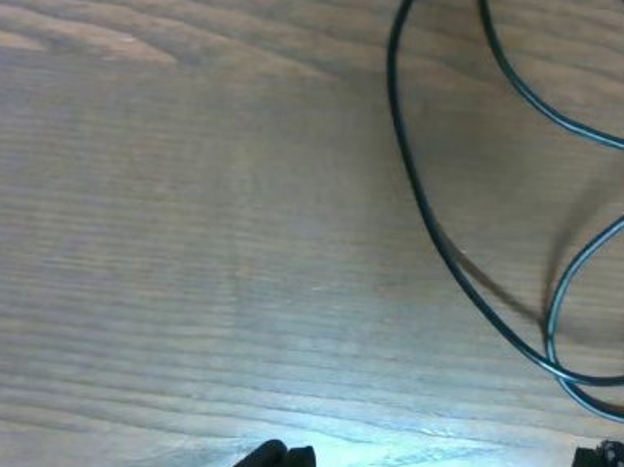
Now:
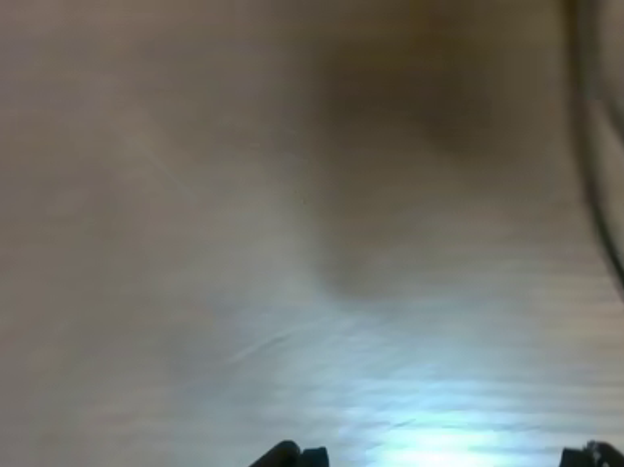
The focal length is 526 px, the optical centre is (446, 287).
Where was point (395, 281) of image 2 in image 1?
[403, 257]
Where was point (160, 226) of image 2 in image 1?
[254, 210]
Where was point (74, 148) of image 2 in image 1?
[209, 158]
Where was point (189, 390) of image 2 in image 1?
[256, 322]
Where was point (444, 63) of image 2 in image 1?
[442, 124]
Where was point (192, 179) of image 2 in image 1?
[279, 182]
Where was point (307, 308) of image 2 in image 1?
[343, 270]
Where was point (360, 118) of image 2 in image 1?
[388, 153]
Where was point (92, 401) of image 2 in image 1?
[189, 325]
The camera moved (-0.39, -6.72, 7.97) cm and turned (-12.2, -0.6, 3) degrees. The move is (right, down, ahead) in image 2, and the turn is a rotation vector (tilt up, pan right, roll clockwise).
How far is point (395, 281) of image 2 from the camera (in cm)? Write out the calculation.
In image 1: (403, 257)
Lens distortion: small
With the camera's turn undone = (403, 257) rotated by (12.2, 0.6, -3) degrees = (403, 144)
Shift in y = 144 - 281 = -137 px
Pixels from centre = 144 - 287 = -143 px
Depth = (focal length · move down - pixels from centre · move ahead) / shift = (526 · (-6.72) - (-143) · 7.97) / (-137) = (-3534.72 - (-1139.71)) / (-137) = -2395.01 / (-137) = 17.5 cm
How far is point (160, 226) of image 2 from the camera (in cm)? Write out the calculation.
In image 1: (254, 210)
Lens distortion: small
With the camera's turn undone = (254, 210) rotated by (12.2, 0.6, -3) degrees = (243, 102)
Shift in y = 102 - 226 = -124 px
Pixels from centre = 102 - 287 = -185 px
Depth = (focal length · move down - pixels from centre · move ahead) / shift = (526 · (-6.72) - (-185) · 7.97) / (-124) = (-3534.72 - (-1474.45)) / (-124) = -2060.27 / (-124) = 16.6 cm
